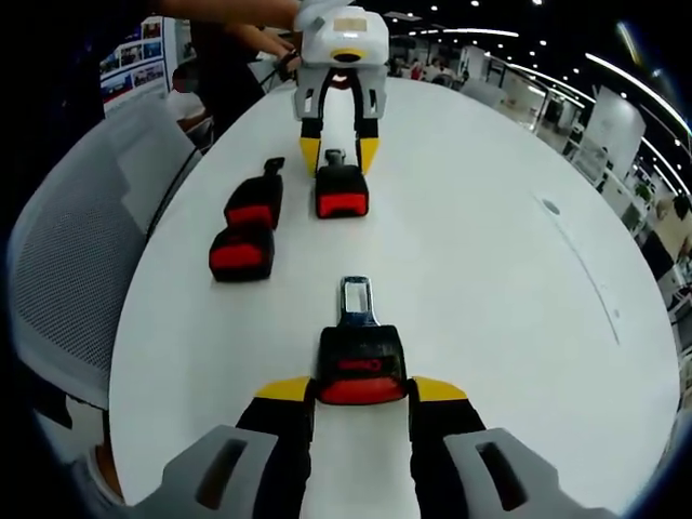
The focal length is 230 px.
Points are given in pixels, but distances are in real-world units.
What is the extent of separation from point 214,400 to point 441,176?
0.353 metres

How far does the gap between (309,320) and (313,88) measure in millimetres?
228

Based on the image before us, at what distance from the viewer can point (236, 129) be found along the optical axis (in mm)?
419

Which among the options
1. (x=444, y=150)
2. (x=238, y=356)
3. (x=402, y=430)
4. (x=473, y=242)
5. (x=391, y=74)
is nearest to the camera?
(x=402, y=430)

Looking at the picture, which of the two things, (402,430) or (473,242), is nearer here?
(402,430)

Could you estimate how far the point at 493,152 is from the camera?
38.5cm

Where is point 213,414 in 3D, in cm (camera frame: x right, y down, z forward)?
(-9.5, 9.9, 11.2)

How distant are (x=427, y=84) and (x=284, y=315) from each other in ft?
5.356

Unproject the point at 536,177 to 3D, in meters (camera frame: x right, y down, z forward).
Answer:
(0.394, -0.196, 0.346)

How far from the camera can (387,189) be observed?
258 mm

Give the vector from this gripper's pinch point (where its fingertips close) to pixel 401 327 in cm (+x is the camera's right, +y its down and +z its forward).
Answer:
(3.1, -2.0, 3.3)

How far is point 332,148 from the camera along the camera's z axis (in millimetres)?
324

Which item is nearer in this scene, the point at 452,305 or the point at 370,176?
the point at 452,305

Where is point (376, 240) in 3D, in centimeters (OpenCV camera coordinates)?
(2.2, -2.6, 20.7)

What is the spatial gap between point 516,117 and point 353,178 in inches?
213.60

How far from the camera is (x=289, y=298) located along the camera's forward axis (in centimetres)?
16.9

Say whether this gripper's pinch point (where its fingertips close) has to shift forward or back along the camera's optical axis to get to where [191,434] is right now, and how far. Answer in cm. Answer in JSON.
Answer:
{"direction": "back", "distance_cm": 2.7}

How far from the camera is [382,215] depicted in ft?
0.748

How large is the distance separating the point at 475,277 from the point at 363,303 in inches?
4.17

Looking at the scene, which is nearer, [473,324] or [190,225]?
[473,324]

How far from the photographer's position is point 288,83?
89.6 cm

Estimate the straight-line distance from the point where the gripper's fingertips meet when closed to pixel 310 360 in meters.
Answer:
0.036

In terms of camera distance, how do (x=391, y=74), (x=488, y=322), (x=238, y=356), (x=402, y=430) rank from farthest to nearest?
(x=391, y=74) > (x=488, y=322) > (x=238, y=356) > (x=402, y=430)

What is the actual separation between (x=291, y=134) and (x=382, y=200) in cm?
26.3

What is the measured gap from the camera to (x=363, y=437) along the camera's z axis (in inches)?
4.44

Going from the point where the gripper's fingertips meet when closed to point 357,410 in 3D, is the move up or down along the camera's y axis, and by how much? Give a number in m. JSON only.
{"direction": "down", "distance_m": 0.026}

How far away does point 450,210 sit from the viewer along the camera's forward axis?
24.1 cm
